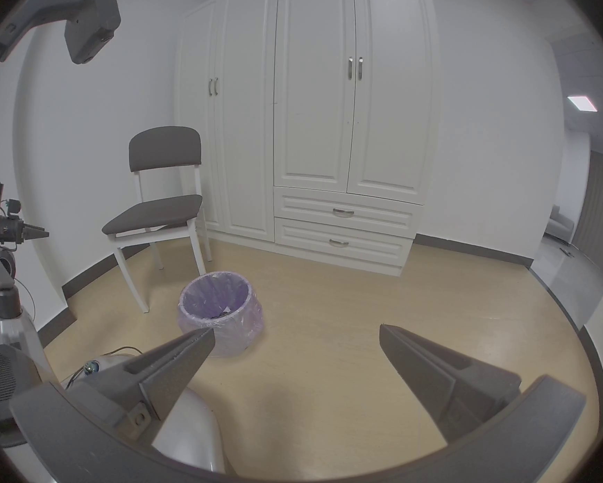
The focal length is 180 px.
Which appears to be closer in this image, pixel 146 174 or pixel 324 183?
pixel 324 183

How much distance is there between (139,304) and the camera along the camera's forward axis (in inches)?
24.27

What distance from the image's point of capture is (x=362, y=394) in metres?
0.451

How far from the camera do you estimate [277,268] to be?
104.8 centimetres

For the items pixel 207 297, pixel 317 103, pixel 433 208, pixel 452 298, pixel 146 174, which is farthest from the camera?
pixel 433 208

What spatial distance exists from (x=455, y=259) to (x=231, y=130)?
1.864 metres

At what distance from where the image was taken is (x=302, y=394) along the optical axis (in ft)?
1.495

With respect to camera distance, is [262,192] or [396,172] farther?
[262,192]

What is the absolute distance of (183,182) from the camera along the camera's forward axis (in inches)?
45.64

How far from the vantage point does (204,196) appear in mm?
1161

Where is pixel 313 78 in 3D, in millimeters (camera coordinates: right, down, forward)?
(63, -771, 671)

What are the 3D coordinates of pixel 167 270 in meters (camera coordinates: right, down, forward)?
(-0.821, 0.182, 0.934)

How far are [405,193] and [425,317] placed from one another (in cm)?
60.5

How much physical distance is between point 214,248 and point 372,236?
3.428 feet

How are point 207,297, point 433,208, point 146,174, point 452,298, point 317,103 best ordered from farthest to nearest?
point 433,208 > point 146,174 > point 452,298 > point 317,103 > point 207,297

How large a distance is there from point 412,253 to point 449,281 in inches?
14.21

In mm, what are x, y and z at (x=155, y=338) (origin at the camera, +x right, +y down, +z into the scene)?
(-590, 399, 542)

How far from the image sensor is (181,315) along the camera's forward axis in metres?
0.419

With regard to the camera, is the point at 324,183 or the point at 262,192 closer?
the point at 324,183

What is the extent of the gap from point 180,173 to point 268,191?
2.460 feet

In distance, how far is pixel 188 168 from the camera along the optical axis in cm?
109.1

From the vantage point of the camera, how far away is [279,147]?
0.875m

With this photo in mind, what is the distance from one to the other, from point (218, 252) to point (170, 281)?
38.5cm
